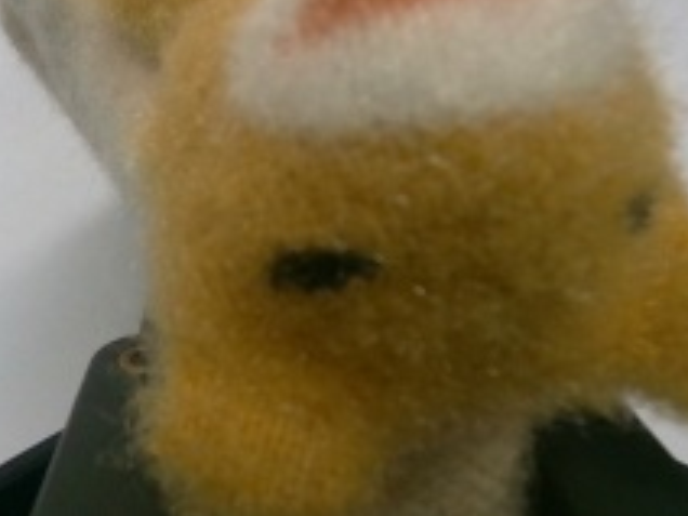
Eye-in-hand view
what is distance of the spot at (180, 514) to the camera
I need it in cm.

5.9

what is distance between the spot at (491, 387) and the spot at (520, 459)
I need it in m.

0.012

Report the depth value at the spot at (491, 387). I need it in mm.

62

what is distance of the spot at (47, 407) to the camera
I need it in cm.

17.6

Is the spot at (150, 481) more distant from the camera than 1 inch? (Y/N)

Y

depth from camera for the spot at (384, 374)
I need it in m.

0.059

